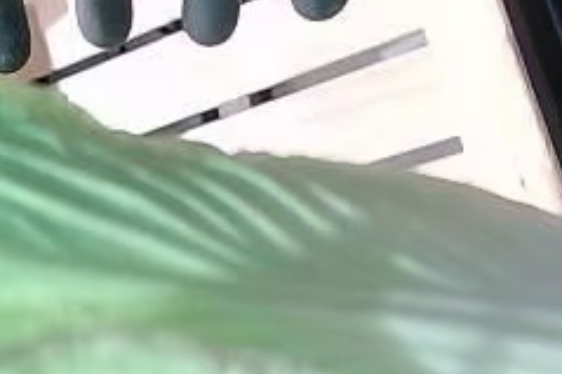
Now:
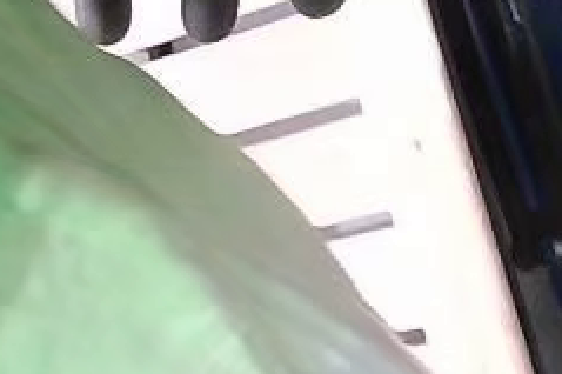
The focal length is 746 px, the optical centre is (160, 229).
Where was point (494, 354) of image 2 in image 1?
out of view
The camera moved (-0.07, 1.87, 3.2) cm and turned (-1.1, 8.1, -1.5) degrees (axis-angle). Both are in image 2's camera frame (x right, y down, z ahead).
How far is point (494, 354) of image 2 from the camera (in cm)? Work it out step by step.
Same point in image 1: out of view, so can't triangulate
Depth by eye ≈ 38.4 cm
